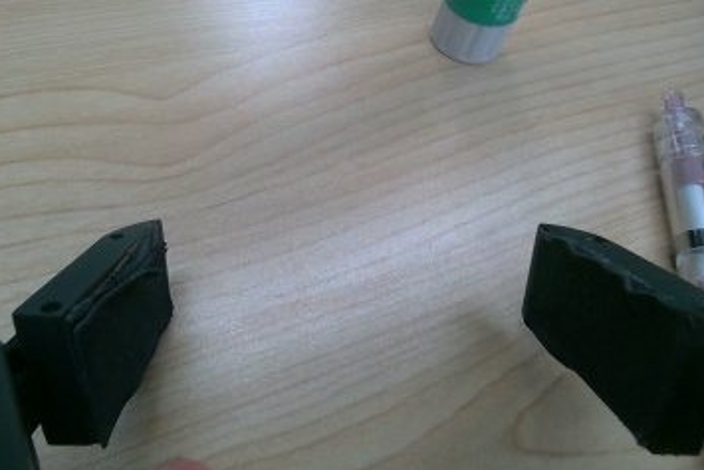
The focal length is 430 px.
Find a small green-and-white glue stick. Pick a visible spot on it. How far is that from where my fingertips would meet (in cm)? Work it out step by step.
Where the fingertips would meet: at (340, 266), depth ≈ 11.4 cm
Small green-and-white glue stick: at (476, 24), depth ≈ 13.3 cm
Ahead = object depth - fingertip depth = 13.3 - 11.4 = 1.9 cm
Right of the fingertips ≈ 4.4 cm
Down from the fingertips ≈ -7.4 cm
Distance = √(ahead² + right² + down²) = √(1.9² + 4.4² + (-7.4)²) = 8.8 cm
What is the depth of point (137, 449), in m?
0.088
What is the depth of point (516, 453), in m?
0.092
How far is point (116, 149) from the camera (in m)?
0.120
